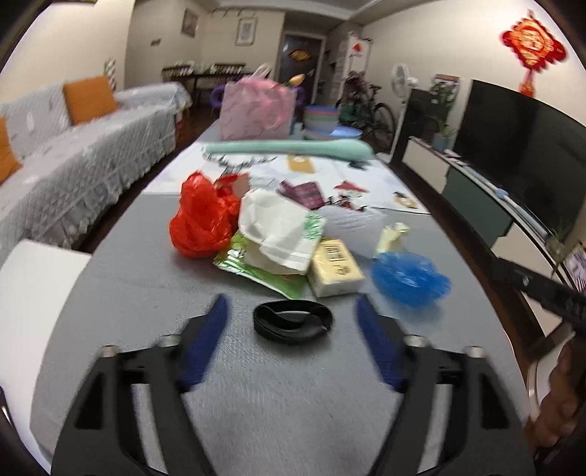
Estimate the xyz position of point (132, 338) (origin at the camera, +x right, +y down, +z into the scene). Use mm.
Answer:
(-149, 92, 155)

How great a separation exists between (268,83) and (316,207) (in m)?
0.424

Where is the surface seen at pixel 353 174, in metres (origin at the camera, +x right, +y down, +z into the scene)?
(0.151, -0.161, 0.533)

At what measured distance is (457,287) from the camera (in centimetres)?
26.9

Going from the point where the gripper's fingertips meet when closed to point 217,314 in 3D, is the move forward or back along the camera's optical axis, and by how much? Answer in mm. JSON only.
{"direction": "back", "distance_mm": 34}

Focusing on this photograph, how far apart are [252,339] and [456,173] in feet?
4.959

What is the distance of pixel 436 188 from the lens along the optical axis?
4.376 ft

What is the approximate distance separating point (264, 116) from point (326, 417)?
0.612 metres

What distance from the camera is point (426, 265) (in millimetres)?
213

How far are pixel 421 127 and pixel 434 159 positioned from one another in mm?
448

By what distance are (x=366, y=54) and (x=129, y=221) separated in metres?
4.398

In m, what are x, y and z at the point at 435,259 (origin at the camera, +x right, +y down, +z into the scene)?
(0.230, 0.034, 0.313)

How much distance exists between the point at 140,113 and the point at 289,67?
5141 millimetres

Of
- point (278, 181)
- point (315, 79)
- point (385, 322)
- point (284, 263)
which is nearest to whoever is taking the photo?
point (385, 322)

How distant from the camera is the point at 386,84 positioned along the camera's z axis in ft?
6.795

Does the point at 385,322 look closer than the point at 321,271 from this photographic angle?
Yes

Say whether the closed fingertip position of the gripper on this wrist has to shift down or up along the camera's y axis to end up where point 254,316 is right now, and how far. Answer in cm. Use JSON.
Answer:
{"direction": "down", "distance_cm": 3.0}

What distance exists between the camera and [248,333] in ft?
0.618

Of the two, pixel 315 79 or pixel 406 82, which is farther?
pixel 315 79

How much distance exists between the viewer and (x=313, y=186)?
1.235 feet

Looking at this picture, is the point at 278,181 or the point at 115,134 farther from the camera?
the point at 115,134

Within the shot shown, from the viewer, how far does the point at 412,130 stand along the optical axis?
1.671m

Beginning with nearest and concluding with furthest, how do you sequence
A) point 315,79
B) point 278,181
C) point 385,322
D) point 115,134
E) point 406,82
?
point 385,322 → point 278,181 → point 115,134 → point 406,82 → point 315,79

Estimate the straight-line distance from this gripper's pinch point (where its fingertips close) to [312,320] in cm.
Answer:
6.7

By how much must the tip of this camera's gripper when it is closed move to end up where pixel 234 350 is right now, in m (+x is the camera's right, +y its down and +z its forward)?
(-0.050, 0.062, 0.042)

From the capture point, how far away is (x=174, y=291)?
0.207m

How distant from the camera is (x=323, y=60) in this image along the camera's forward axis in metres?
4.392
